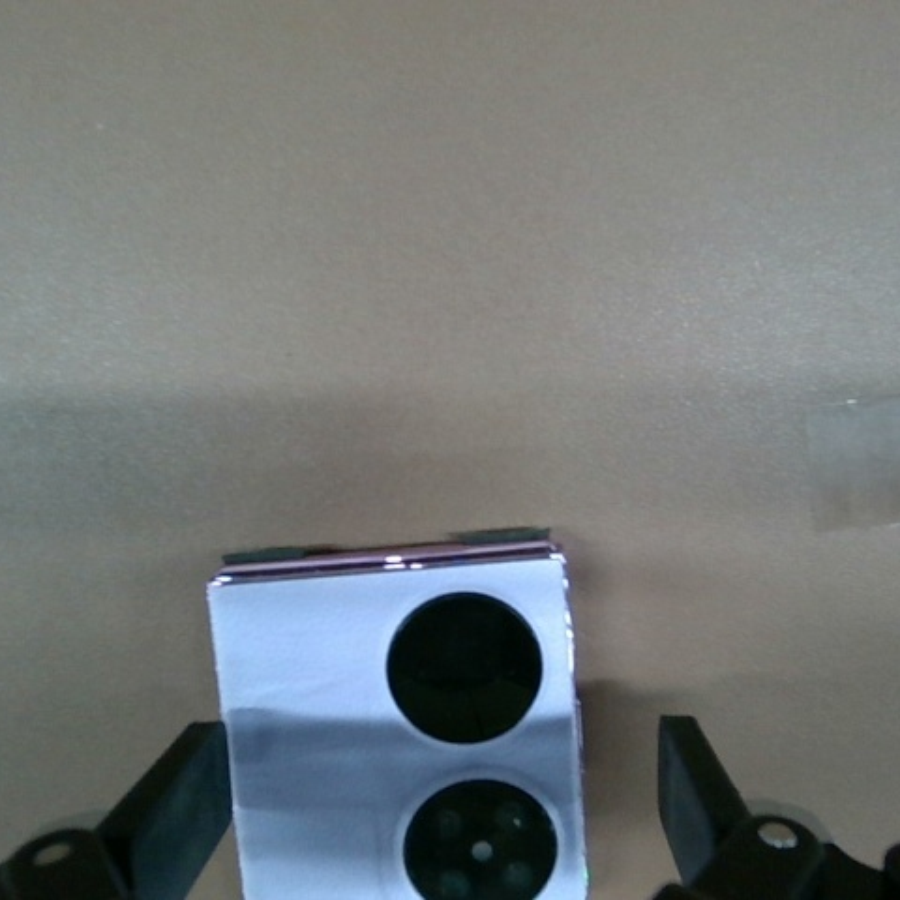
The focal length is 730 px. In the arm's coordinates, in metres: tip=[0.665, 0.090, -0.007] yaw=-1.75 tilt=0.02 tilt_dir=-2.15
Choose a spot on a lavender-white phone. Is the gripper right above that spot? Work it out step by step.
Lavender-white phone: at (398, 739)
Spot straight below the gripper: (447, 732)
Gap right in the picture ≈ -0.010 m
Gap up in the picture ≈ 0.004 m
Picture right, in the arm's axes = (cos(yaw), sin(yaw)) = (cos(-1.75), sin(-1.75)) = (-0.178, -0.984)
Picture up, in the arm's axes = (-sin(yaw), cos(yaw)) = (0.984, -0.178)
Move = gap right · picture right + gap up · picture up = -0.010 · (-0.178, -0.984) + 0.004 · (0.984, -0.178) = (0.006, 0.009) m
Target = tip + move = (0.665, 0.090) + (0.006, 0.009) = (0.671, 0.099) m
Length of the move = √(0.006² + 0.009²) = 0.011 m
Lined up (within 0.02 m)? 0.011 < 0.02, so yes
